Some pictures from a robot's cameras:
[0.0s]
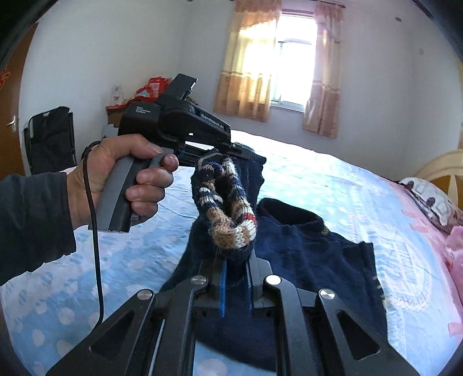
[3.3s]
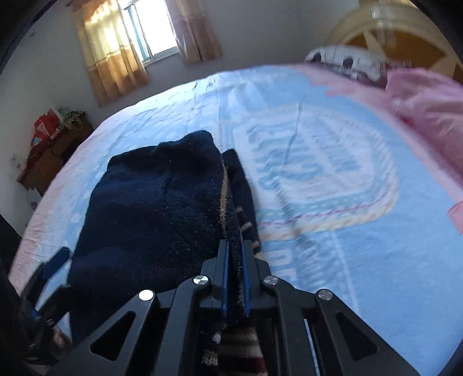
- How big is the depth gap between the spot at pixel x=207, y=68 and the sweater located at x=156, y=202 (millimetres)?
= 1389
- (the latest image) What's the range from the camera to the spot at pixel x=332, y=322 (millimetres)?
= 45
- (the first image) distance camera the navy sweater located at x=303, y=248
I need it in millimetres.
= 283
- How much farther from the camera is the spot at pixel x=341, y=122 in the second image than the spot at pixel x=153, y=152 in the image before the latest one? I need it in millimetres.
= 135
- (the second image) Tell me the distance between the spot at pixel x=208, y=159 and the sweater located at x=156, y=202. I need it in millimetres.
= 66
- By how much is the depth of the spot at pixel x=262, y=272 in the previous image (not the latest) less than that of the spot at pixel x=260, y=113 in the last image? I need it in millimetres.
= 289
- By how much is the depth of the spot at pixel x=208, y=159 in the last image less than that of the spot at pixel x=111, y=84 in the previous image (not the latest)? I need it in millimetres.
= 1245
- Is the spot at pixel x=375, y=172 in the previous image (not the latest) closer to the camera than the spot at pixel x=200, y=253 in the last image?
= No.
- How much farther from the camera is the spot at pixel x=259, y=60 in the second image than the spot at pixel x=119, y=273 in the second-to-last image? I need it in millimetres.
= 1302
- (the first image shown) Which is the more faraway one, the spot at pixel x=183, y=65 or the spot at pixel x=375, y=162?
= spot at pixel x=183, y=65
